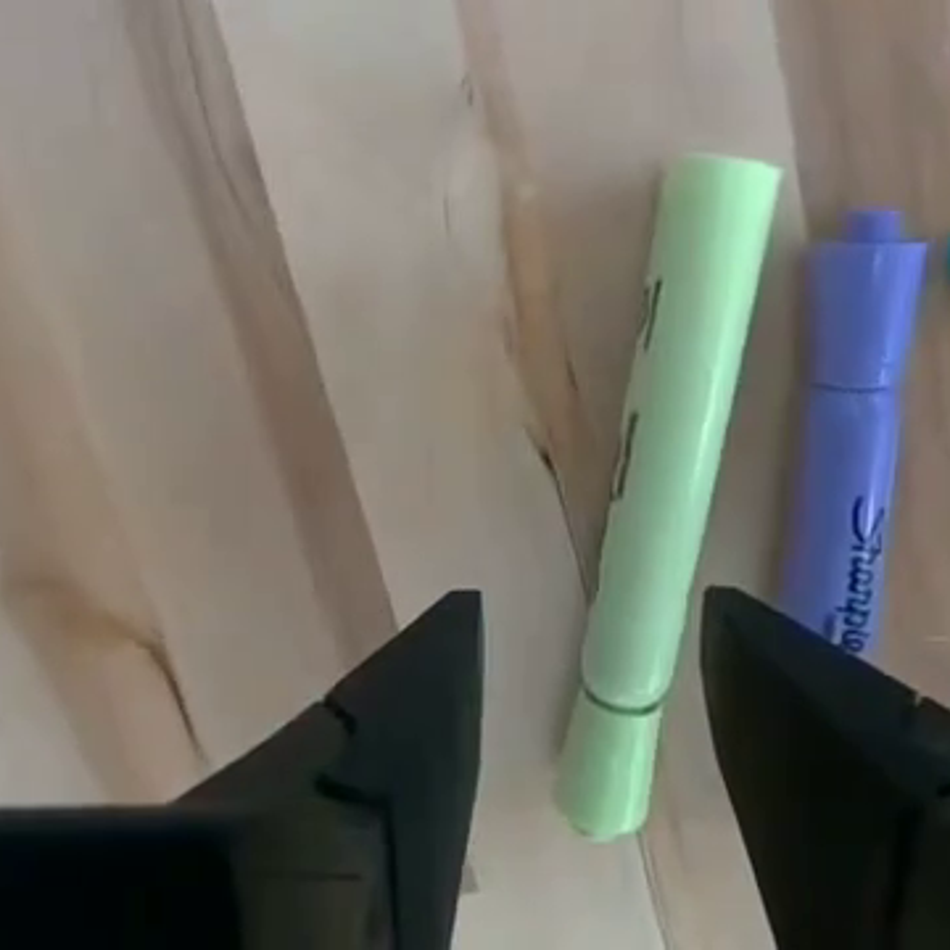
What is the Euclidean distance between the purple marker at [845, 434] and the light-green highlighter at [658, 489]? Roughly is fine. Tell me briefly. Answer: 0.03 m or so.
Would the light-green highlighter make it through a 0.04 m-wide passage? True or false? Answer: True.
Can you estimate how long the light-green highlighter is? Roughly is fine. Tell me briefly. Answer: Estimated 0.13 m.
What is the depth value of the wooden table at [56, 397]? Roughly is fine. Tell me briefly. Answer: The depth is 0.15 m.
